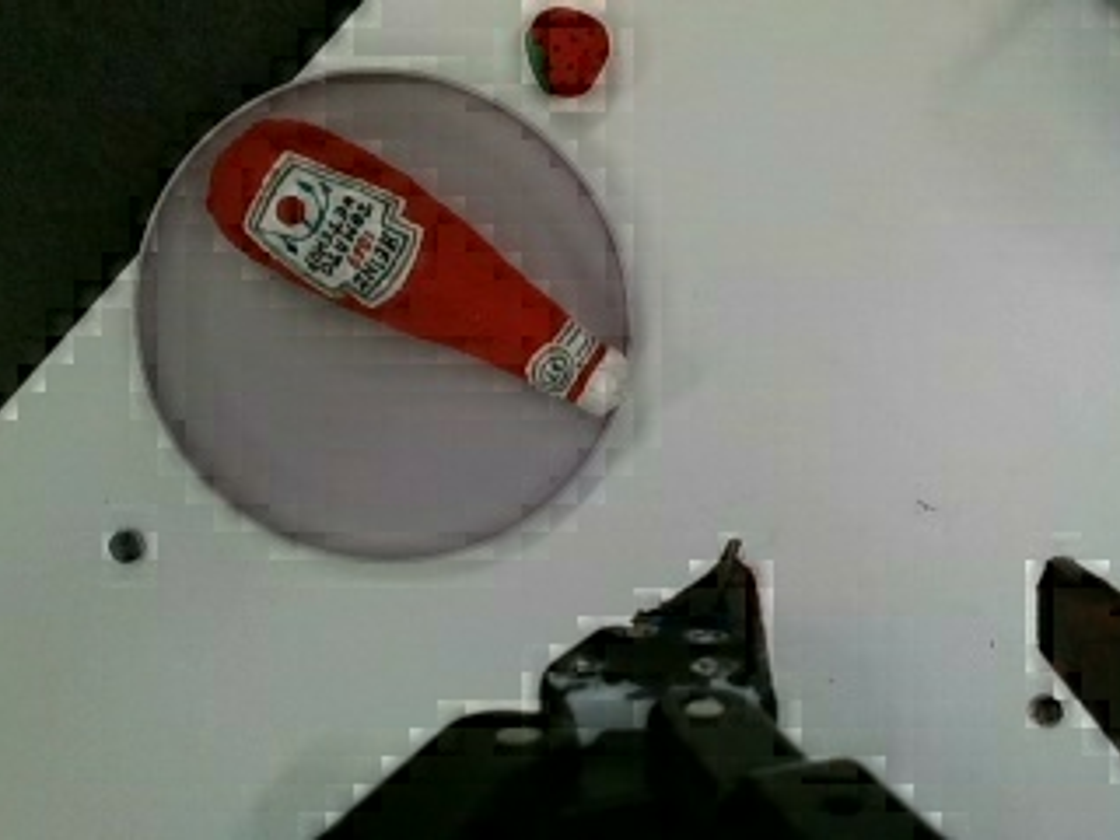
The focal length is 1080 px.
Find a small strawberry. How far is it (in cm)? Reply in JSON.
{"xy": [586, 47], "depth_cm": 58.1}
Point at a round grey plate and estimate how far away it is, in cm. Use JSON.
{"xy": [306, 446], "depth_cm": 55.7}
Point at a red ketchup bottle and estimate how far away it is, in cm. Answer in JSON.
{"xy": [316, 208], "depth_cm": 51.2}
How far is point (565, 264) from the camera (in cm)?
56.3
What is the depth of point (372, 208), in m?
0.515
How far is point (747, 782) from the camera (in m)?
0.086
